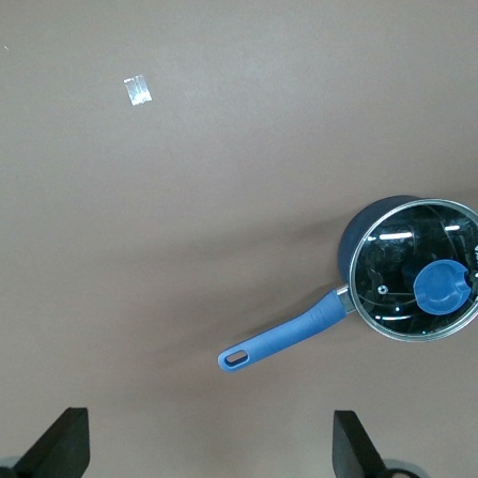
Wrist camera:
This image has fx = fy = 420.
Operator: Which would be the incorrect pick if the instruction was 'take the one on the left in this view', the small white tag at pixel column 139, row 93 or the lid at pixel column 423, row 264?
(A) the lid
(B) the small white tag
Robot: (A)
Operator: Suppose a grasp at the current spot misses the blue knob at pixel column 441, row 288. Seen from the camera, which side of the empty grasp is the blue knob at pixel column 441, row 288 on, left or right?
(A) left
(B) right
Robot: (B)
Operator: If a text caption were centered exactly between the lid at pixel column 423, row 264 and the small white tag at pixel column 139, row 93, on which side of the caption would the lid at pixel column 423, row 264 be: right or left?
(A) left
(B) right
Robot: (B)
